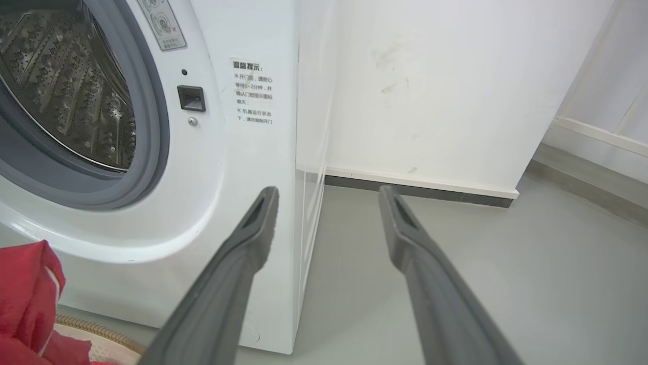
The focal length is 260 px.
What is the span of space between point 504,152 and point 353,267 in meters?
0.618

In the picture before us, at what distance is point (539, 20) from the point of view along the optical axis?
615 millimetres

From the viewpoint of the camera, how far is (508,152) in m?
0.816

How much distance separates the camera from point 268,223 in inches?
3.66

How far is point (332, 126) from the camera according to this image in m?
0.854

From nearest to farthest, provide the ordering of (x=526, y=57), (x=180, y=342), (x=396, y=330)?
(x=180, y=342), (x=396, y=330), (x=526, y=57)

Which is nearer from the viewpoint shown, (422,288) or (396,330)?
(422,288)

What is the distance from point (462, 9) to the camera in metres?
0.631

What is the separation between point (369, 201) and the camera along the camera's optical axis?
0.912m

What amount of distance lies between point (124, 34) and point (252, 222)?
0.228 metres

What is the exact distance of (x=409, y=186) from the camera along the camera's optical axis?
3.061 ft

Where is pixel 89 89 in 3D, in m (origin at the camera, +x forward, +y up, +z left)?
(0.545, 0.204, 0.518)

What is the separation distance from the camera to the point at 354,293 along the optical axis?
610 mm

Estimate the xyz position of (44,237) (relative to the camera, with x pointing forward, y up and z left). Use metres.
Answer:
(0.368, -0.084, 0.423)

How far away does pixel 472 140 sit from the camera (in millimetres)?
811

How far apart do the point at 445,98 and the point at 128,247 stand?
0.832 meters

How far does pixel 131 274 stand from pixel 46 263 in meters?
0.170

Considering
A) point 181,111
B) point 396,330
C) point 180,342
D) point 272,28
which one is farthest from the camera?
point 396,330

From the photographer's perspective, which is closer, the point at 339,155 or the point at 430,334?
the point at 430,334

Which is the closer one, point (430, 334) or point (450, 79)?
point (430, 334)

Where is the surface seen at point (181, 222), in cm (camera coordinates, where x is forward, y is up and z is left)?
(32.4, -5.0, 18.2)

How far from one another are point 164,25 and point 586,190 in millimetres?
1453

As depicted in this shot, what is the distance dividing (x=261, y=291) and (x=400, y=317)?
0.364m
